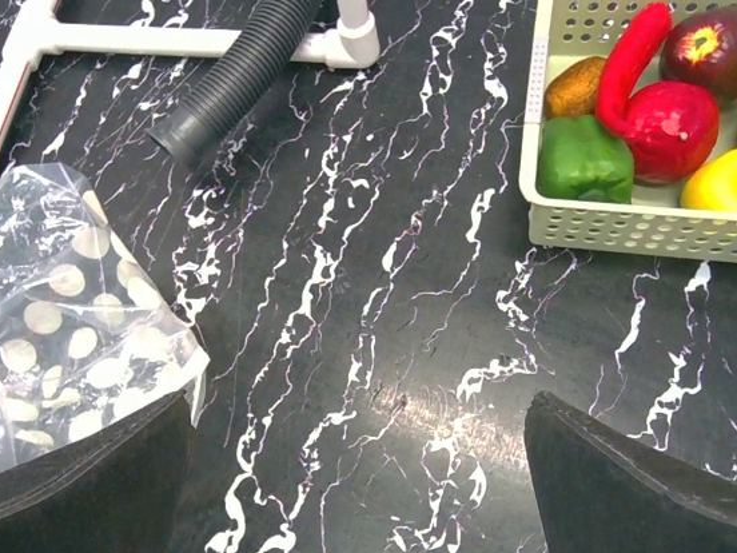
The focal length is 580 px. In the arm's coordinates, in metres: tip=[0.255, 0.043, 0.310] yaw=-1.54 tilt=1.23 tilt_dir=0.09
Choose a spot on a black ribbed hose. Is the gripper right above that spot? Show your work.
Black ribbed hose: pixel (188, 132)
Where the gripper would land: (422, 488)
Offset right in the picture ≈ -0.178 m
Offset up in the picture ≈ 0.287 m
Picture right, in the arm's axes = (cos(yaw), sin(yaw)) = (cos(-1.54), sin(-1.54)) = (0.031, -1.000)
Picture up, in the arm's axes = (-sin(yaw), cos(yaw)) = (1.000, 0.031)
Move = offset right × picture right + offset up × picture up = -0.178 × (0.031, -1.000) + 0.287 × (1.000, 0.031) = (0.281, 0.187) m
Target = tip + move = (0.255, 0.043) + (0.281, 0.187) = (0.536, 0.230) m
Distance to move = √(0.281² + 0.187²) = 0.338 m
Lined up (within 0.02 m)? 0.338 ≥ 0.02, so no
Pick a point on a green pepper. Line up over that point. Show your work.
Green pepper: pixel (586, 167)
Where the gripper would land: (422, 488)
Offset right in the picture ≈ 0.130 m
Offset up in the picture ≈ 0.209 m
Picture right, in the arm's axes = (cos(yaw), sin(yaw)) = (cos(-1.54), sin(-1.54)) = (0.031, -1.000)
Picture up, in the arm's axes = (-sin(yaw), cos(yaw)) = (1.000, 0.031)
Move = offset right × picture right + offset up × picture up = 0.130 × (0.031, -1.000) + 0.209 × (1.000, 0.031) = (0.213, -0.124) m
Target = tip + move = (0.255, 0.043) + (0.213, -0.124) = (0.468, -0.081) m
Distance to move = √(0.213² + (-0.124)²) = 0.246 m
Lined up before the move (within 0.02 m)? 0.246 ≥ 0.02, so no
